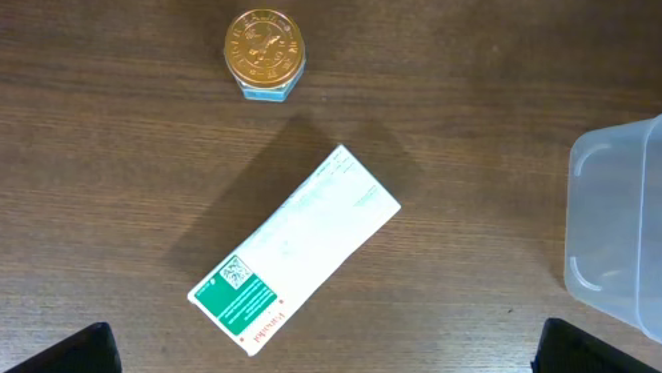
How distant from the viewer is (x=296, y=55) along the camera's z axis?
0.22 metres

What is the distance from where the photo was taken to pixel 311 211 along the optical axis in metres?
0.24

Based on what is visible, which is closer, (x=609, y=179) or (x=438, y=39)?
(x=609, y=179)

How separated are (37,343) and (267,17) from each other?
231 millimetres

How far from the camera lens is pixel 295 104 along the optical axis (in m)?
0.27

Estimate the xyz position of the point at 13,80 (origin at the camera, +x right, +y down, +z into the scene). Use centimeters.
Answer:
(-18.6, -6.2, 25.3)

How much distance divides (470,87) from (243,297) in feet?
0.64

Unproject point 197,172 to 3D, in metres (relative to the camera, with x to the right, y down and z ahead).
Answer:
(-0.081, -0.008, 0.264)

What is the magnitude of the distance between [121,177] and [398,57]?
187 millimetres

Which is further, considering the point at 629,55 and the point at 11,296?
the point at 629,55

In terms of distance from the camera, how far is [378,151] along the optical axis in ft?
0.91

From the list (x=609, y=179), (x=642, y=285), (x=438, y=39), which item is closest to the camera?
(x=642, y=285)

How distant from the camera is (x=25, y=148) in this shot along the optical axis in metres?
0.25

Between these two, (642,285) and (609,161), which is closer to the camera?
(642,285)

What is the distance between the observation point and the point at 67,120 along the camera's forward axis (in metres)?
0.26

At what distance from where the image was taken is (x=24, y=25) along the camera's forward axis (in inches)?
9.98

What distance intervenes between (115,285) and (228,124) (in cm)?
11.9

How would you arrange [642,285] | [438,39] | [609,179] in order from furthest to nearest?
1. [438,39]
2. [609,179]
3. [642,285]

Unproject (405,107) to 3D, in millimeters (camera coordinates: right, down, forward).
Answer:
(48, -51, 279)

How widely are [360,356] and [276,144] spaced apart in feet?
0.48

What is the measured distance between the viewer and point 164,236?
262 mm

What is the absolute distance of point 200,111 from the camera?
265mm

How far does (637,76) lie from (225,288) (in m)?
0.31
